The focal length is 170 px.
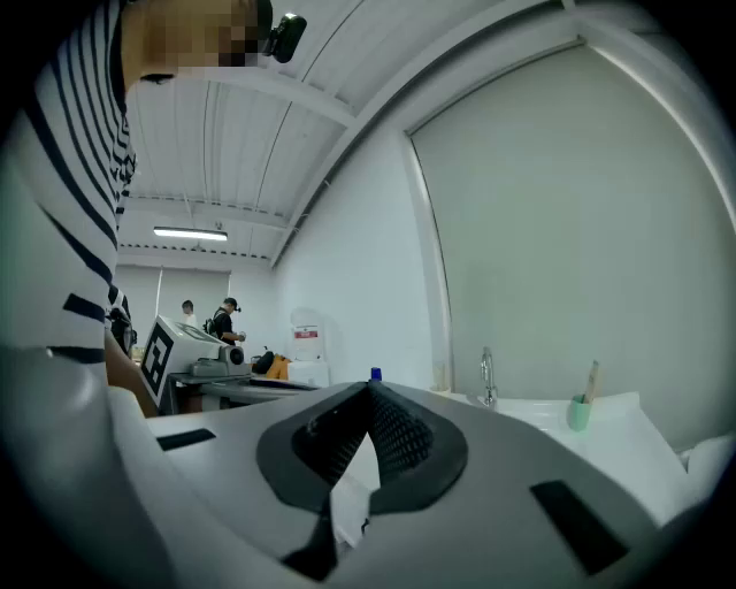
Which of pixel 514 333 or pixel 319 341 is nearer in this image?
pixel 514 333

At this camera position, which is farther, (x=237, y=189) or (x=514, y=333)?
(x=237, y=189)

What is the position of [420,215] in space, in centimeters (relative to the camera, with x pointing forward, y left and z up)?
(85.3, -27.4, 41.2)

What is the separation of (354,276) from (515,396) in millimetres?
1103

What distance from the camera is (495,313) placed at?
63.6 cm

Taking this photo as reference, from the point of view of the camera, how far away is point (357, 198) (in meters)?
1.258

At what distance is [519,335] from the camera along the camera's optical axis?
0.550 meters

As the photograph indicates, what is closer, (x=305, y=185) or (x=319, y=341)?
(x=319, y=341)

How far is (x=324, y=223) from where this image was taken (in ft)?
5.605

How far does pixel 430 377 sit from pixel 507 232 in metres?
0.710

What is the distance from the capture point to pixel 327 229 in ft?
5.386

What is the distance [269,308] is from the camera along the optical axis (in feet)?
12.027

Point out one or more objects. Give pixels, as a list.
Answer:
- tap [489,379]
- green cup [577,415]
- toothbrush [592,381]

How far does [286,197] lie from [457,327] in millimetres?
2481

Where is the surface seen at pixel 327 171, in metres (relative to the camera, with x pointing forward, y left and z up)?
(1.540, 0.421, 1.243)

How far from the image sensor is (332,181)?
1.686 metres

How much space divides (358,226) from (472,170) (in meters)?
0.804

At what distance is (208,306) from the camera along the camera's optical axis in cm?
310.1
